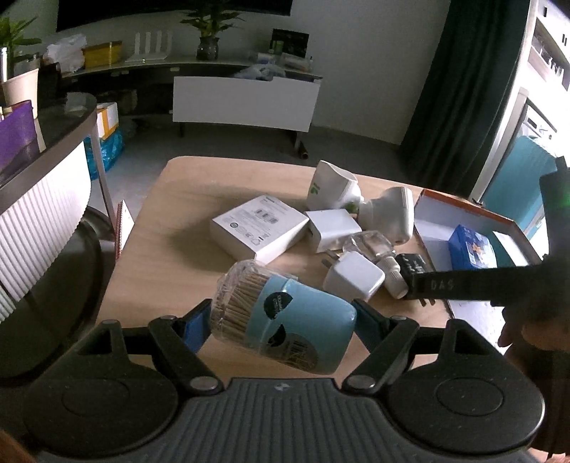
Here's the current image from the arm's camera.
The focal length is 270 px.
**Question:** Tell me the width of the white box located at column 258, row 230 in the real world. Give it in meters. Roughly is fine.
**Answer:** About 0.08 m across.

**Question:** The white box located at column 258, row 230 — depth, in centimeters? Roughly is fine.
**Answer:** Maybe 23 cm.

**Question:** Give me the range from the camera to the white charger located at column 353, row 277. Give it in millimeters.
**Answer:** The depth is 206 mm.

